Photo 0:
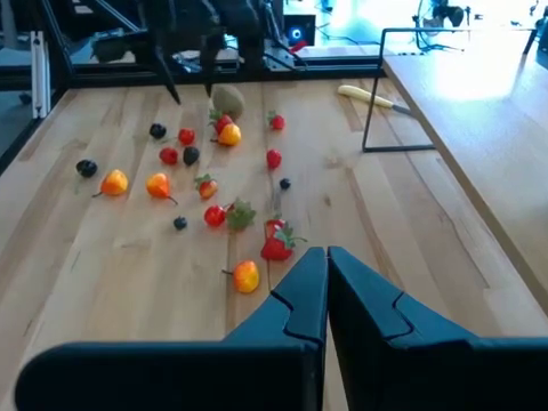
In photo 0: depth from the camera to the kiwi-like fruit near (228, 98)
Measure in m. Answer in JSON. {"value_m": 0.614}
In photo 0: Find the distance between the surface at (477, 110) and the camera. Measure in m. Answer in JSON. {"value_m": 0.358}
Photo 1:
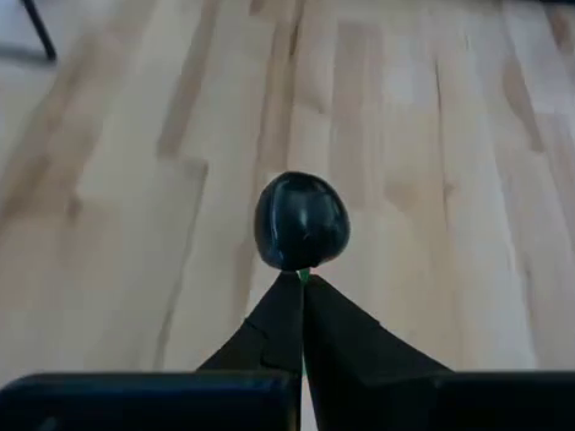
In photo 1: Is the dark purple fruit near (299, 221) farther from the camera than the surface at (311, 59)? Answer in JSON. {"value": false}
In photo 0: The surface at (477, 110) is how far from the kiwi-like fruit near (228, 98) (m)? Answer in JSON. {"value_m": 0.386}
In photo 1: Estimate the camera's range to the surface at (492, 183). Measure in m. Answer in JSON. {"value_m": 0.314}
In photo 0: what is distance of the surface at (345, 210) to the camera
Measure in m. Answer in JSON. {"value_m": 0.464}
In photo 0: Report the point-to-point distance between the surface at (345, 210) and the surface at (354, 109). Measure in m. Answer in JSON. {"value_m": 0.269}
